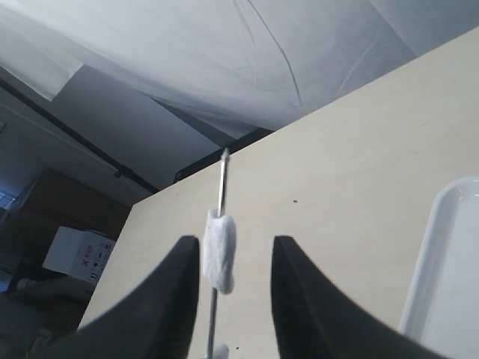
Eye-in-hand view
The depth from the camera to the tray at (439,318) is 12.4 inches.
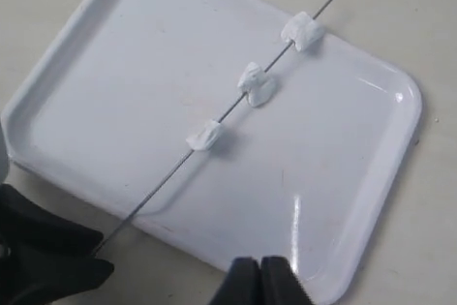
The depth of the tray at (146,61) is 14.2 inches.
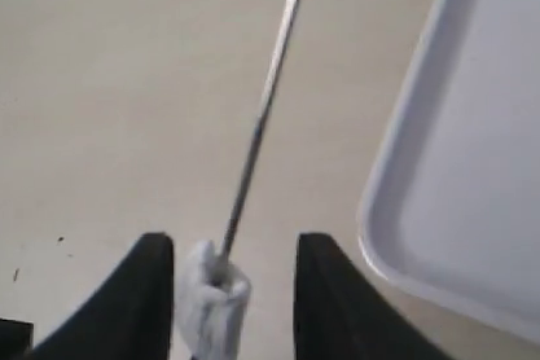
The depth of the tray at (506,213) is 10.9 inches.
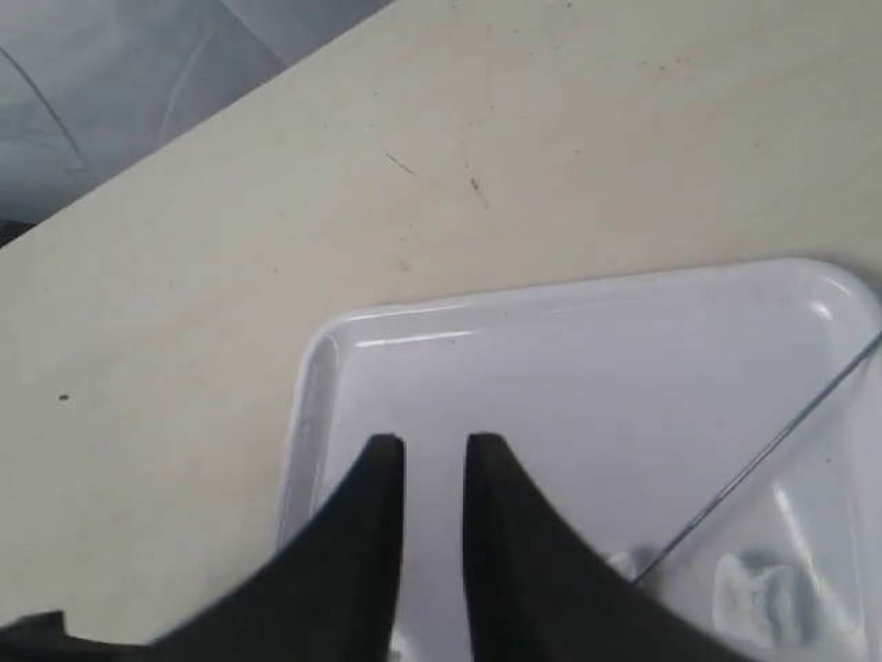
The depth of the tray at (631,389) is 11.1 inches.
